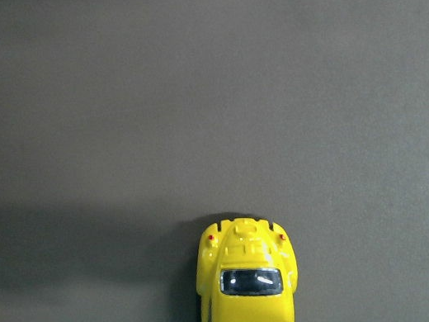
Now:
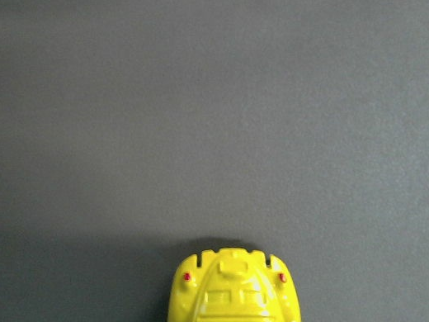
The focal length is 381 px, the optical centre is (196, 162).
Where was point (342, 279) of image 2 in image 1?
[308, 242]
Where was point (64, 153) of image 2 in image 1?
[91, 151]
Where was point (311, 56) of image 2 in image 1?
[273, 71]
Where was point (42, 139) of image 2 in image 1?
[74, 140]
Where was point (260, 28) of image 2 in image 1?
[234, 52]
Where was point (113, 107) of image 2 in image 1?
[127, 114]
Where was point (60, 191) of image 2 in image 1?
[88, 180]
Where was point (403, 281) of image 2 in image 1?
[356, 242]
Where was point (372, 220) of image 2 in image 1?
[328, 194]
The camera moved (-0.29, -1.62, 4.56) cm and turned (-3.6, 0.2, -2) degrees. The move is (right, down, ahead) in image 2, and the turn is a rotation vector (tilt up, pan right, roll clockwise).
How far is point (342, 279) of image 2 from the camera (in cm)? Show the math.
Same point in image 1: (308, 242)
Lens distortion: small
With the camera's turn undone = (308, 242) rotated by (3.6, -0.2, 2) degrees = (303, 221)
Shift in y = 221 - 279 = -58 px
Pixels from centre = 221 - 162 = 59 px
Depth = (focal length · move down - pixels from centre · move ahead) / shift = (381 · (-1.62) - 59 · 4.56) / (-58) = (-617.22 - 269.04) / (-58) = -886.26 / (-58) = 15.3 cm
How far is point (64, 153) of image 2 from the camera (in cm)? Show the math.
Same point in image 1: (91, 151)
Lens distortion: small
With the camera's turn undone = (91, 151) rotated by (3.6, -0.2, 2) degrees = (90, 123)
Shift in y = 123 - 153 = -30 px
Pixels from centre = 123 - 162 = -39 px
Depth = (focal length · move down - pixels from centre · move ahead) / shift = (381 · (-1.62) - (-39) · 4.56) / (-30) = (-617.22 - (-177.84)) / (-30) = -439.38 / (-30) = 14.6 cm
